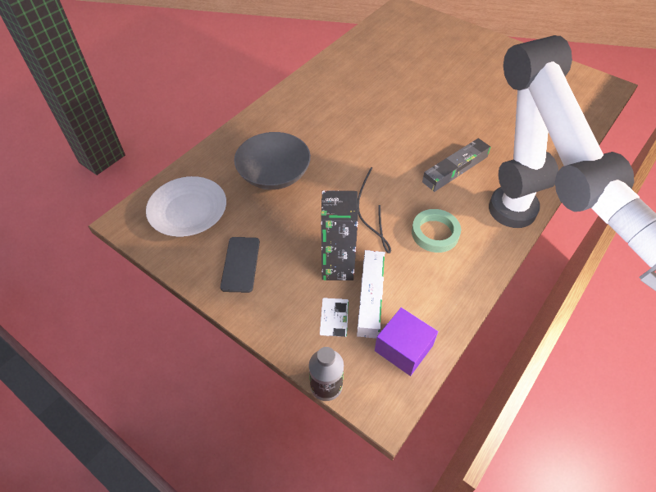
Is it the case that the spot at [523, 139] lies farther from the camera than the bottle seen at [325, 374]? Yes or no?
=> yes
Can you tell me which is farther away, the spot at [342, 312] or the spot at [266, 134]?
=> spot at [266, 134]
What's the camera's distance to the box seen at [371, 294] in mm? Just the number.
=> 1040
quick q: the spot at [338, 248] farther from cam than the spot at [38, 155]? Yes or no?
=> no
How far is the spot at [373, 230] from me, looking through this camera in mm? Just the number.
=> 1184
So how far away from us is the spot at [644, 305] in this picture in mm? Just the number.
=> 2019
